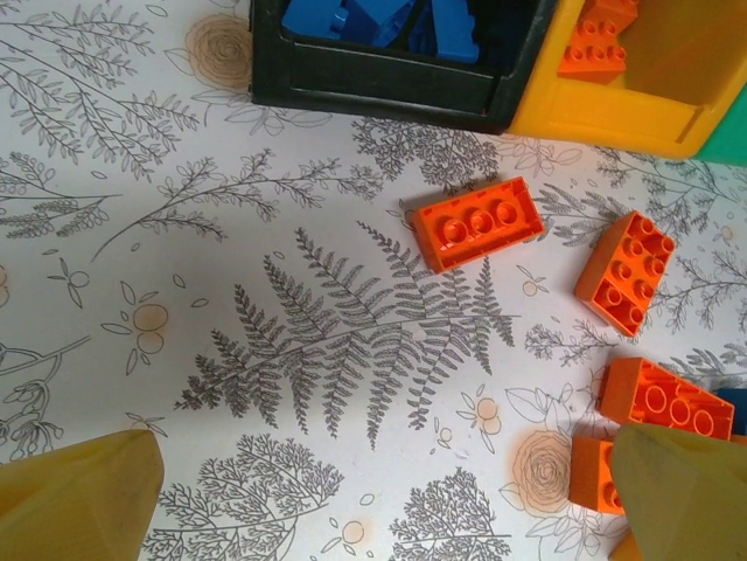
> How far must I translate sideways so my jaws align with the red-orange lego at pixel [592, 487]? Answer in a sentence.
In the left-right direction, the red-orange lego at pixel [592, 487] is displaced from the claw by 0.098 meters to the right.
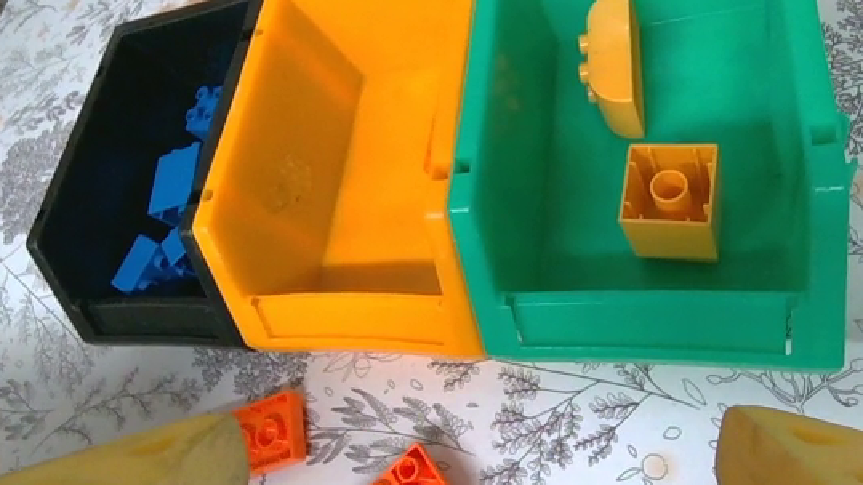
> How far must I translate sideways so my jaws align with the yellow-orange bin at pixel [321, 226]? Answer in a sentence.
In the left-right direction, the yellow-orange bin at pixel [321, 226] is displaced from the claw by 0.080 meters to the left.
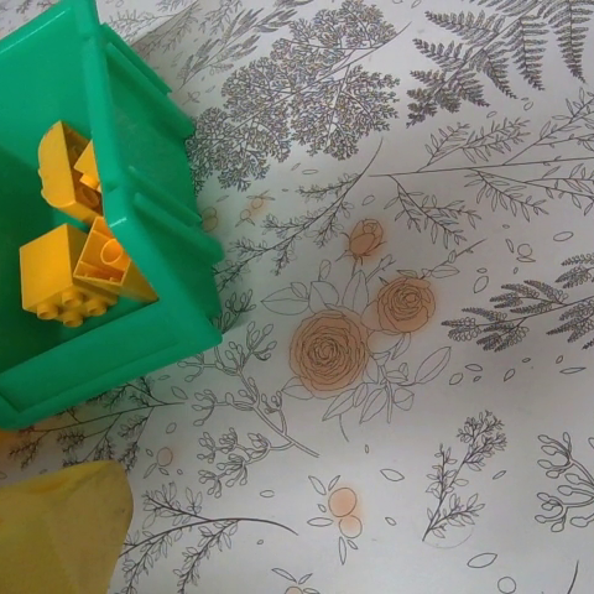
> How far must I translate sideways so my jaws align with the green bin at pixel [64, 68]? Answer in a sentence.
In the left-right direction, the green bin at pixel [64, 68] is displaced from the claw by 0.156 meters to the left.
